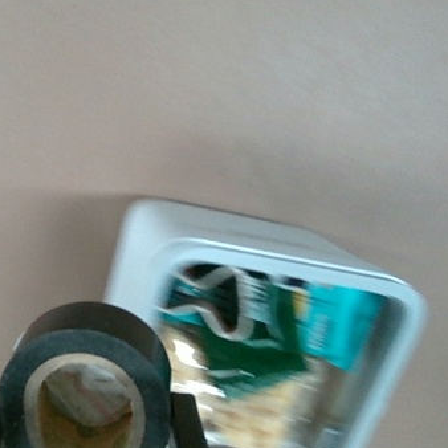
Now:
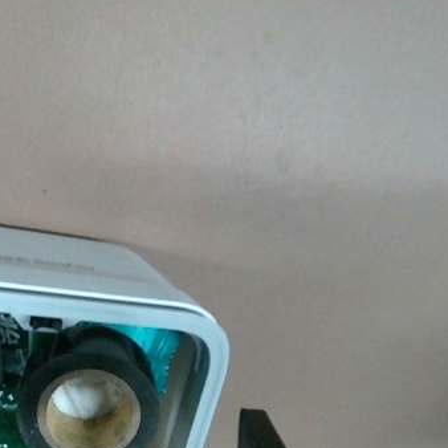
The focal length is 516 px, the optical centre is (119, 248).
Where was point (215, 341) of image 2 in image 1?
[415, 304]
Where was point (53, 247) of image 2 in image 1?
[259, 227]
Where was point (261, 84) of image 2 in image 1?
[432, 98]
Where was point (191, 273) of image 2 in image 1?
[354, 255]
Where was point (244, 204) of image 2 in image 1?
[405, 199]
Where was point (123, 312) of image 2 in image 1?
[349, 277]
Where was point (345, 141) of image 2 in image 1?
out of view
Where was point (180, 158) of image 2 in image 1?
[356, 159]
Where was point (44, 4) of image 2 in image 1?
[262, 35]
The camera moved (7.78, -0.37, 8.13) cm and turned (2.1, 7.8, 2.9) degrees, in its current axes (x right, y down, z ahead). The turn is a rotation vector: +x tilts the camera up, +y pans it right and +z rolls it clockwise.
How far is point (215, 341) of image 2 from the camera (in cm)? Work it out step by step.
In image 1: (415, 304)
Lens distortion: small
Without the rotation = (415, 304) rotated by (-2.1, -7.8, -2.9) degrees = (332, 307)
Shift in x = 332 − 215 = 117 px
Pixels from centre = 332 − 119 = 213 px
Depth = (focal length × move right − pixels from centre × move ahead) ÷ shift = (516 × 7.78 − 213 × 8.13) ÷ 117 = (4014.48 − 1731.69) ÷ 117 = 2282.79 ÷ 117 = 19.5 cm
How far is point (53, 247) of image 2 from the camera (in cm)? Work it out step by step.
In image 1: (259, 227)
Lens distortion: small
Without the rotation = (259, 227) rotated by (-2.1, -7.8, -2.9) degrees = (185, 241)
Shift in x = 185 − 53 = 132 px
Pixels from centre = 185 − 119 = 66 px
Depth = (focal length × move right − pixels from centre × move ahead) ÷ shift = (516 × 7.78 − 66 × 8.13) ÷ 132 = (4014.48 − 536.58) ÷ 132 = 3477.9 ÷ 132 = 26.3 cm
